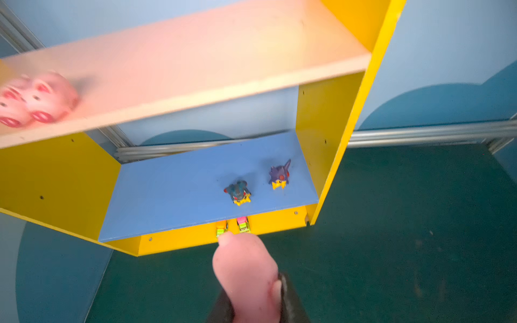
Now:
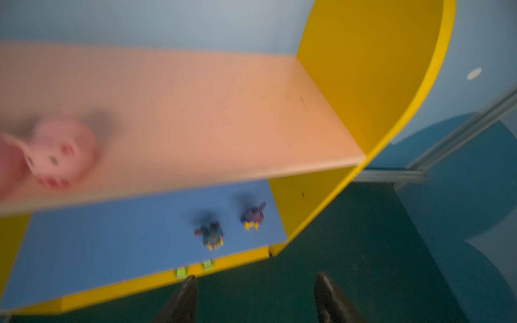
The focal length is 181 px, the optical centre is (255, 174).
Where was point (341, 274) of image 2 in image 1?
[396, 249]
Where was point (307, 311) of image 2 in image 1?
[350, 283]
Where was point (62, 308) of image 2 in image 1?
[139, 253]
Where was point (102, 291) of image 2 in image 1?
[163, 243]
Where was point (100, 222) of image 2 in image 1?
[155, 184]
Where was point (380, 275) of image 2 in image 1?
[458, 256]
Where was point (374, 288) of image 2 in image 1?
[448, 270]
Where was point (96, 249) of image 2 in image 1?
[153, 204]
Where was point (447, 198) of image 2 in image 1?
out of view
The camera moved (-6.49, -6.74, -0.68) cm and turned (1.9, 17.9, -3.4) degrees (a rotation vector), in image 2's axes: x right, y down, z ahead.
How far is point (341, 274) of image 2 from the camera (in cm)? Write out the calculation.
Match in image 1: (396, 249)
Lens distortion: small, but non-square pixels can throw off triangulation
Estimated depth ≈ 51.9 cm
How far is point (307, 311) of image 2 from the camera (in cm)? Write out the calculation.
Match in image 1: (350, 283)
Lens distortion: small, but non-square pixels can throw off triangulation
Estimated depth ≈ 45.7 cm
